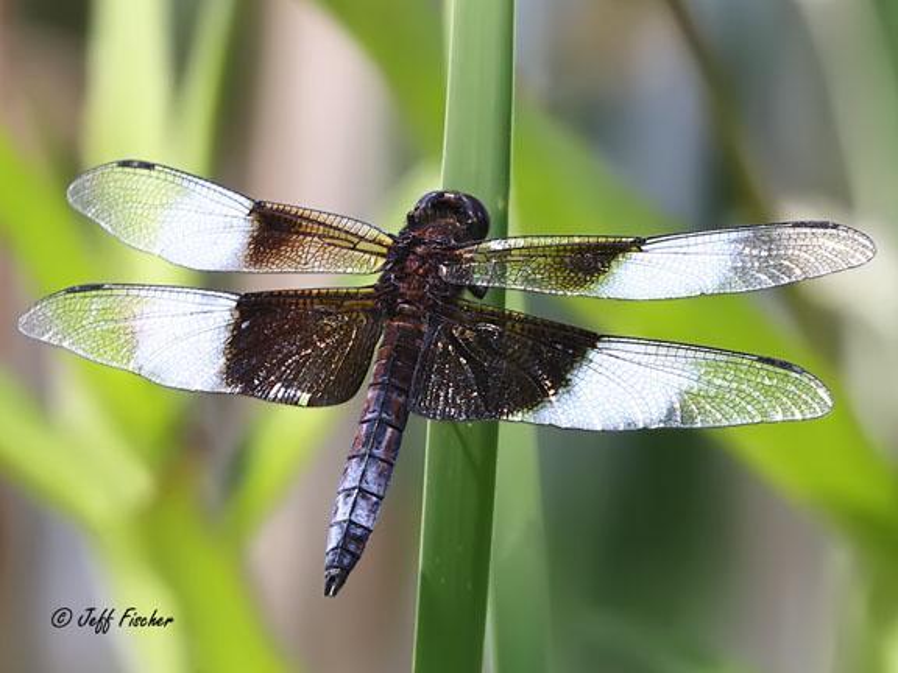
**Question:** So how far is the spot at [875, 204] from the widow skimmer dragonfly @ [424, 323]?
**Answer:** 2.8 in

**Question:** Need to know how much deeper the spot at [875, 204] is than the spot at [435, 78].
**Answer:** 1.2 in

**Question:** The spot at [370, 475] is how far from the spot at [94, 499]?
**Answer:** 1.8 in

